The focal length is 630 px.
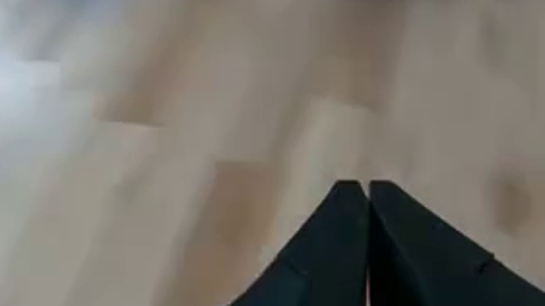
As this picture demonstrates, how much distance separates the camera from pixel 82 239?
320 millimetres

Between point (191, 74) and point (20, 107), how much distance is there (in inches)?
4.19

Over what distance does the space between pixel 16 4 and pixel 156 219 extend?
24.6 cm

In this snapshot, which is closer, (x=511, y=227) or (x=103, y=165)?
(x=511, y=227)

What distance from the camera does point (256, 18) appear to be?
41.5cm

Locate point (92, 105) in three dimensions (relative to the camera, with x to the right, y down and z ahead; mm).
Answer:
(-108, -29, 384)

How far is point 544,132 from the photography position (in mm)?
317

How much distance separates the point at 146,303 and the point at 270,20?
20.3 centimetres

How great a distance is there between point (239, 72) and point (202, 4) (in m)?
0.080

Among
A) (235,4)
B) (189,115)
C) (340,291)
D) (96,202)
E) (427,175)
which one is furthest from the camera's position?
(235,4)

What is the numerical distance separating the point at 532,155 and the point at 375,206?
0.805 ft

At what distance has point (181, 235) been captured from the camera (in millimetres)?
312

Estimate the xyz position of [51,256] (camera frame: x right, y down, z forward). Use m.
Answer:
(-0.107, 0.050, 0.316)

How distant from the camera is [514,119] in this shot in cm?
32.6

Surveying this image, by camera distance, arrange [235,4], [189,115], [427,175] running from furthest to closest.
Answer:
[235,4], [189,115], [427,175]

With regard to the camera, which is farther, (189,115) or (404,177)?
(189,115)

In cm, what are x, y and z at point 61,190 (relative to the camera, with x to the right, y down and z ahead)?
(-11.2, 1.9, 34.4)

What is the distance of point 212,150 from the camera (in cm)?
34.5

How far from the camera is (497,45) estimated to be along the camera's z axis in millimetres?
363

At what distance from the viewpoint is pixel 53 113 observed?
1.261ft

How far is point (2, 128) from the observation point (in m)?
0.382

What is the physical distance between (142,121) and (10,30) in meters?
0.152
